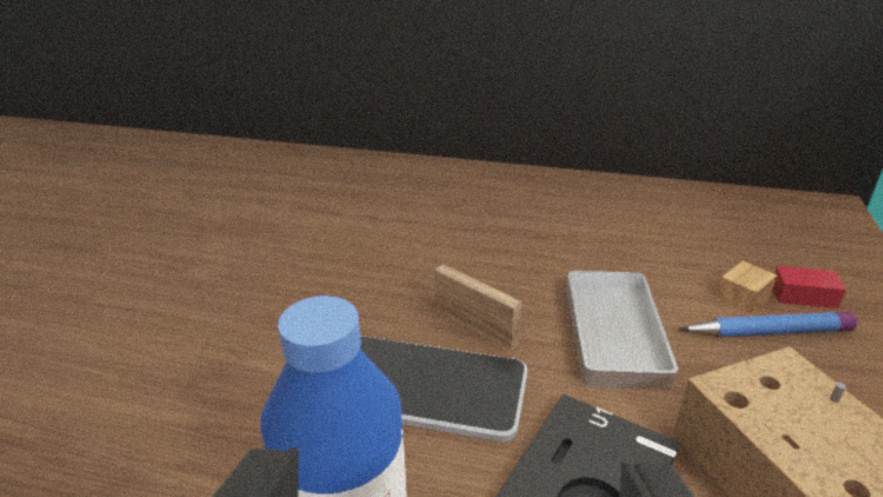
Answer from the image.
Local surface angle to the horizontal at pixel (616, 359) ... 0°
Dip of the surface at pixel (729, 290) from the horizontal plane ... 90°
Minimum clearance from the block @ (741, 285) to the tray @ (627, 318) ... 5.9 cm
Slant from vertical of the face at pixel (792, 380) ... 90°
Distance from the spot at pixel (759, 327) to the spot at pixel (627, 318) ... 9.4 cm
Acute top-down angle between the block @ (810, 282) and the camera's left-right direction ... 11°
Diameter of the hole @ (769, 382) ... 1.1 cm
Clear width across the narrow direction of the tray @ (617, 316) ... 5.7 cm
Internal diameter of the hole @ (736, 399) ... 1.3 cm
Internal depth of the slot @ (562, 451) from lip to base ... 0.5 cm
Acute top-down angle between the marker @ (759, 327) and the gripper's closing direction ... 6°
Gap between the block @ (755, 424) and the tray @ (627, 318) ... 3.2 cm
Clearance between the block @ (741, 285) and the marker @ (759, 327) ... 1.6 cm
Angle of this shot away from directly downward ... 58°
